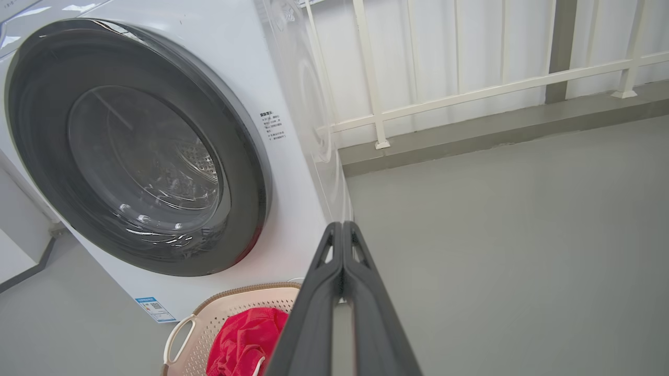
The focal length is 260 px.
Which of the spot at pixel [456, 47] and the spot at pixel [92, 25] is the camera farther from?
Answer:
the spot at pixel [456, 47]
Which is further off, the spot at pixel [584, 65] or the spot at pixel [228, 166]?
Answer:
the spot at pixel [584, 65]
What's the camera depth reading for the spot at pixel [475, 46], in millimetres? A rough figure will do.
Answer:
1210 millimetres
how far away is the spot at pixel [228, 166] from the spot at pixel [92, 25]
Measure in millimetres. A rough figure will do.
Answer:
259 millimetres
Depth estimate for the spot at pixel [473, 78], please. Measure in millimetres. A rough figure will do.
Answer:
1283 millimetres
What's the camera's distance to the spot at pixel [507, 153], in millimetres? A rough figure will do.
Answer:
1167 millimetres
